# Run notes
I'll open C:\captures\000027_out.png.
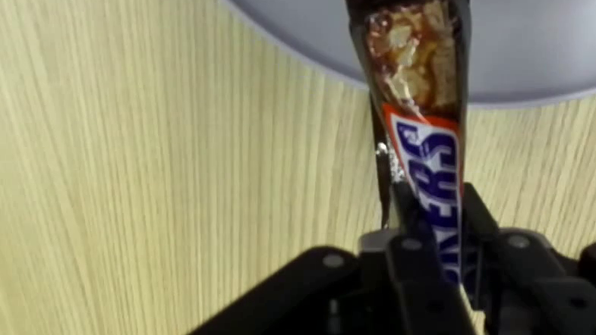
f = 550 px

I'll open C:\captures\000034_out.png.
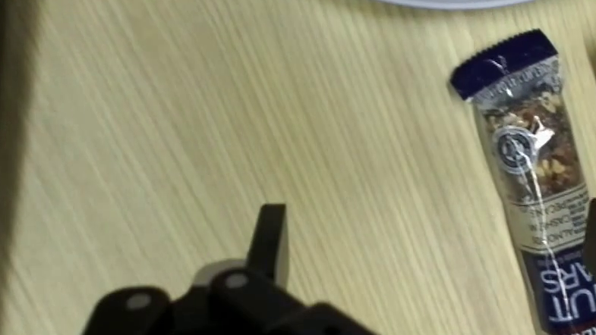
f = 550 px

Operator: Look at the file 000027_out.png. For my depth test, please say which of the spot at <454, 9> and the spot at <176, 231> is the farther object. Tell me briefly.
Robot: The spot at <176, 231> is farther.
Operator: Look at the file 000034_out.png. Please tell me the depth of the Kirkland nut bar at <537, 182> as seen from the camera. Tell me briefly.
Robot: That's 0.224 metres.
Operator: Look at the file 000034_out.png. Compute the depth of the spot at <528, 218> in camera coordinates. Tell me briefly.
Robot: I'd say 0.229 metres.
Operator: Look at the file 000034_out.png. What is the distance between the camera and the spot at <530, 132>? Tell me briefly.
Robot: Looks like 0.221 metres.
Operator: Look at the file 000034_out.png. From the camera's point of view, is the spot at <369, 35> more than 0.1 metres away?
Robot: Yes
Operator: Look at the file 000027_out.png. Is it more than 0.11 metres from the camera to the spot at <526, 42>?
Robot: Yes
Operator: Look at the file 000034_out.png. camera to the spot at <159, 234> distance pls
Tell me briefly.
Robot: Depth: 0.253 metres.
